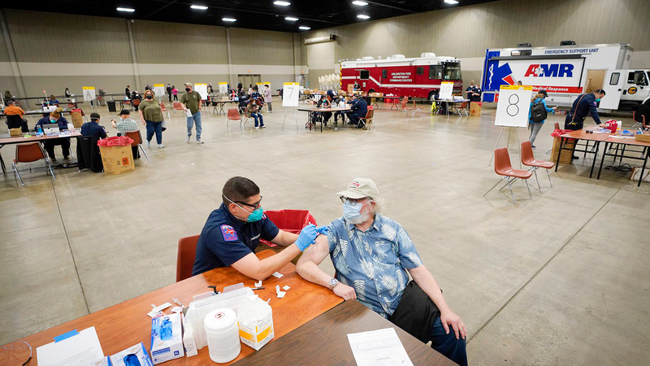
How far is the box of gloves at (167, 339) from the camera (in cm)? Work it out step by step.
Endpoints: (167, 314), (167, 361)
Real size ~ 19.6 cm
Apparent size = 361 - 314 = 47 px
Focal length ~ 330 px
Depth = focal length * real size / apparent size = 330 * 19.6 / 47 = 137.6 cm
